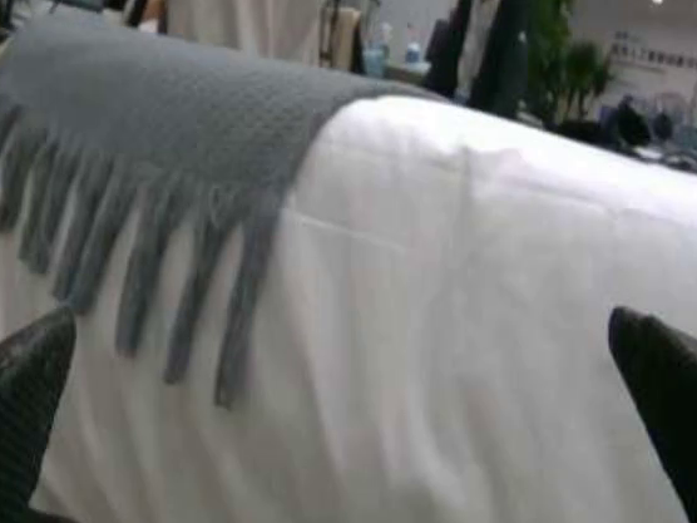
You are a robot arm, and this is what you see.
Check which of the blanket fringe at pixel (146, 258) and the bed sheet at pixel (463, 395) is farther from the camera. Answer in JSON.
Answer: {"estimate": "blanket fringe"}
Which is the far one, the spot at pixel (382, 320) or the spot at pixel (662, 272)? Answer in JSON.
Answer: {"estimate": "spot at pixel (382, 320)"}
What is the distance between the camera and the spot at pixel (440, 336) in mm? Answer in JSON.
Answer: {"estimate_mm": 289}
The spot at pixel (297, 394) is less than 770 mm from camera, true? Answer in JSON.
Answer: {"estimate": true}
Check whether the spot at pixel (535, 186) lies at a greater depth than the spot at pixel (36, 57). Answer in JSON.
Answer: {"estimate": false}
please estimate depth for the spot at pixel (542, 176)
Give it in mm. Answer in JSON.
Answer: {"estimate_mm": 294}
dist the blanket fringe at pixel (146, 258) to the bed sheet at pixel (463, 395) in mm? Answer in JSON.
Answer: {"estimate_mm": 203}
